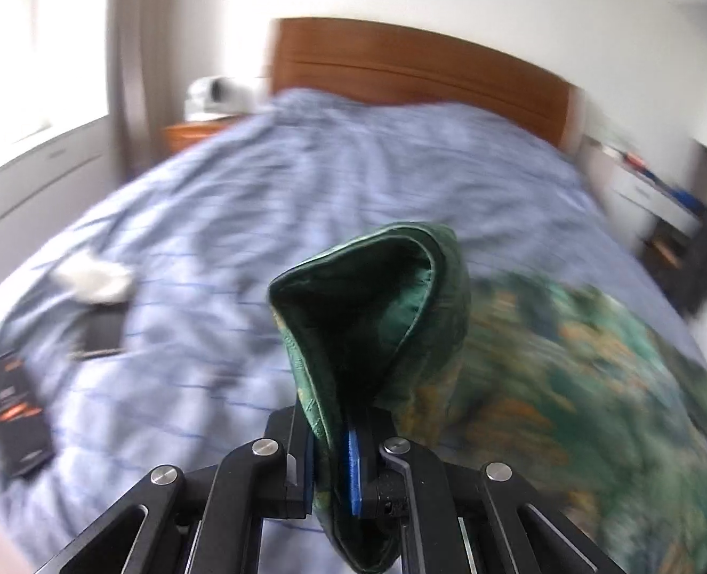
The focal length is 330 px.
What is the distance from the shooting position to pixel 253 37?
154.9cm

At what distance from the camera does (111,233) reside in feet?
1.64

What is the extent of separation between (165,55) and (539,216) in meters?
2.34

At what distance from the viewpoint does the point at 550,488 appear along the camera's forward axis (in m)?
0.25

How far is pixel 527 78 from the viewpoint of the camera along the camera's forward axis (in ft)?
4.60

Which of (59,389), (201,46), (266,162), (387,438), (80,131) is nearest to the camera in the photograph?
(387,438)

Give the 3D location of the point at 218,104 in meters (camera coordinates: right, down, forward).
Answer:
(-0.797, -1.127, 1.675)

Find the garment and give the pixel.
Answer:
(372, 319)

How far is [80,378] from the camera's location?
277mm

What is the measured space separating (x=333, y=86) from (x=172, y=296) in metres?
1.63

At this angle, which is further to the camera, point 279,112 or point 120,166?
point 120,166

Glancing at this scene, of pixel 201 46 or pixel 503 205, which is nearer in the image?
pixel 503 205

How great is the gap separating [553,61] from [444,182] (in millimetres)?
1456

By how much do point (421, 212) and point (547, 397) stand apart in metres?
0.50

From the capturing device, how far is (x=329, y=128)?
4.213 ft

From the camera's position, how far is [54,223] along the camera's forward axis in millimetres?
1225

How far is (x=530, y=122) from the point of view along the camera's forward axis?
5.026 ft

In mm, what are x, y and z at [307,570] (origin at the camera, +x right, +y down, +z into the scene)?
(-31, 227, 190)
